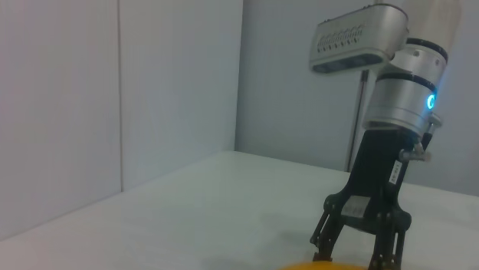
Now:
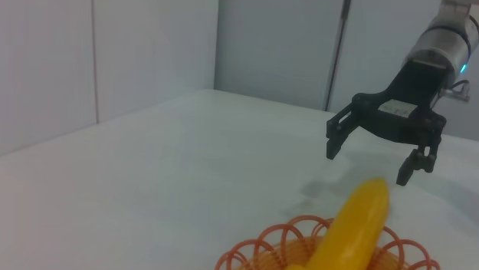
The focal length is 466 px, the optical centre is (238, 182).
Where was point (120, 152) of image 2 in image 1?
[144, 221]
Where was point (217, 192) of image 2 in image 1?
[243, 264]
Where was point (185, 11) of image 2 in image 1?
[206, 78]
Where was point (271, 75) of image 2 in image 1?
[290, 136]
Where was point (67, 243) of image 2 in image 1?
out of view
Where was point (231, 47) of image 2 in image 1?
[250, 109]
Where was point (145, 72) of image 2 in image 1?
[168, 138]
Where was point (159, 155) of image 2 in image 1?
[182, 224]
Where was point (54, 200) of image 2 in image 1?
out of view
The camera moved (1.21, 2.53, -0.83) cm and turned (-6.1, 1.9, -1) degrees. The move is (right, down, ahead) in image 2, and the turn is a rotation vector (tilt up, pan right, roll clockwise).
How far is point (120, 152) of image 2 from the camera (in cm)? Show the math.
Same point in image 1: (144, 221)
Lens distortion: small
Without the rotation = (144, 221) rotated by (6.1, -1.9, 1) degrees = (128, 170)
Disparity in y = 170 - 152 = 18 px
Pixels from centre = 170 - 182 = -12 px
Depth = (focal length × move down - pixels from centre × move ahead) / disparity = (466 × 2.53 - (-12) × (-0.83)) / 18 = (1178.98 - 9.96) / 18 = 1169.02 / 18 = 64.9 cm
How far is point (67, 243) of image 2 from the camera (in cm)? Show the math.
Same point in image 1: out of view, so can't triangulate
Estimated depth ≈ 43.7 cm
